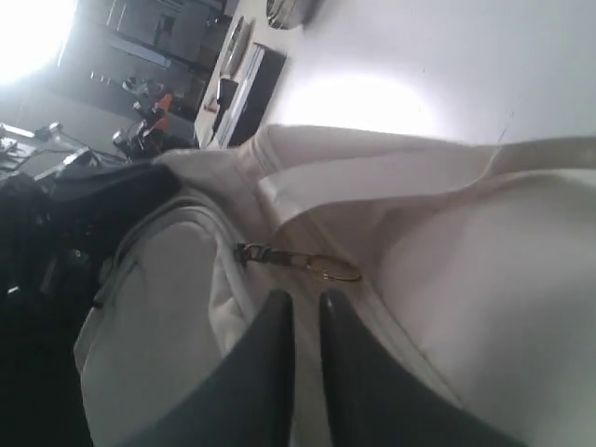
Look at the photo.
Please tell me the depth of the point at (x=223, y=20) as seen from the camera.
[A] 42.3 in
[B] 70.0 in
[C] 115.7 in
C
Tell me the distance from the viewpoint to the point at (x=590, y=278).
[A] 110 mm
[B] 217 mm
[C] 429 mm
B
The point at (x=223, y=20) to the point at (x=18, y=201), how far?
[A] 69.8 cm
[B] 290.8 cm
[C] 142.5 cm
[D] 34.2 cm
B
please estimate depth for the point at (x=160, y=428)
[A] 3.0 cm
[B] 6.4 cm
B
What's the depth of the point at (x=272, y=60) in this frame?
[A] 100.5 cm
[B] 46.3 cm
A
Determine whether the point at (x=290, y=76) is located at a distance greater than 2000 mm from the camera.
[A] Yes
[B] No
B
